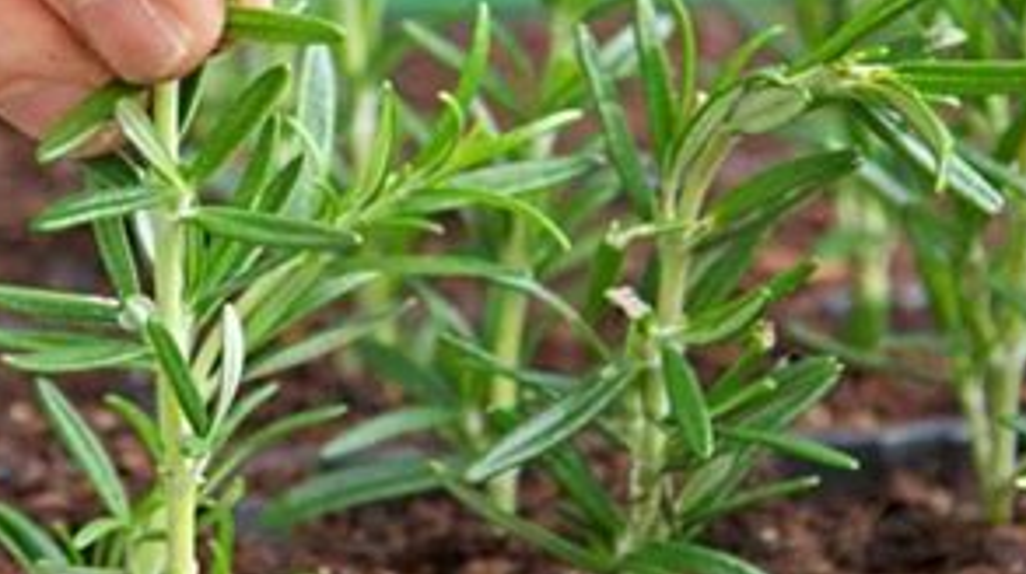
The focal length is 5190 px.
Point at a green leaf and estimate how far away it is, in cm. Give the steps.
Pixel: (614, 127)
Edges: (579, 33), (649, 218)
Size in pixels = √((649 - 579)² + (218 - 33)²) = 198 px
Real size ≈ 1.9 cm
Depth = focal length × real size / size in pixels = 5190 × 1.9 / 198 = 49.8 cm
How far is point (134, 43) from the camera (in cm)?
45.0
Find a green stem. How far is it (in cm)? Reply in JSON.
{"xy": [1024, 232], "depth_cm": 55.1}
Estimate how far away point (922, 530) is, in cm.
56.3
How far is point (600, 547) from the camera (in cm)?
51.8
